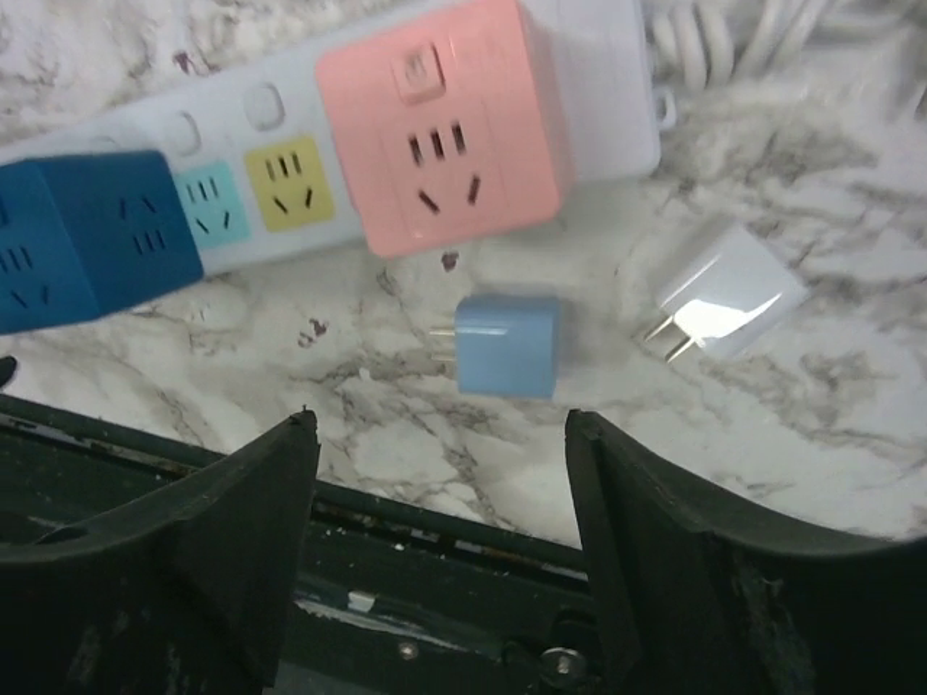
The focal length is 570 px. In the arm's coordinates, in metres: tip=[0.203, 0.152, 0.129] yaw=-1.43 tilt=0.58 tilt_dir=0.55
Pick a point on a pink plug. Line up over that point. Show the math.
Pink plug: at (442, 104)
Spot straight below the gripper: (512, 322)
Gap right in the picture: about -0.008 m
Gap up in the picture: about 0.080 m
Picture right, in the arm's axes = (cos(yaw), sin(yaw)) = (cos(-1.43), sin(-1.43)) = (0.140, -0.990)
Picture up, in the arm's axes = (-sin(yaw), cos(yaw)) = (0.990, 0.140)
Move = gap right * picture right + gap up * picture up = -0.008 * (0.140, -0.990) + 0.080 * (0.990, 0.140) = (0.078, 0.019) m
Goal = tip + move = (0.203, 0.152) + (0.078, 0.019) = (0.281, 0.171) m
Length of the move = sqrt(0.078^2 + 0.019^2) = 0.080 m
Lined up already (within 0.02 m)? 0.080 >= 0.02, so no
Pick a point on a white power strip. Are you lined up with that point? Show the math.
White power strip: at (258, 107)
Spot straight below the gripper: (512, 322)
Gap right in the picture: about -0.102 m
Gap up in the picture: about 0.085 m
Picture right, in the arm's axes = (cos(yaw), sin(yaw)) = (cos(-1.43), sin(-1.43)) = (0.140, -0.990)
Picture up, in the arm's axes = (-sin(yaw), cos(yaw)) = (0.990, 0.140)
Move = gap right * picture right + gap up * picture up = -0.102 * (0.140, -0.990) + 0.085 * (0.990, 0.140) = (0.070, 0.113) m
Goal = tip + move = (0.203, 0.152) + (0.070, 0.113) = (0.273, 0.265) m
Length of the move = sqrt(0.070^2 + 0.113^2) = 0.133 m
Lined up (within 0.02 m)? 0.133 >= 0.02, so no
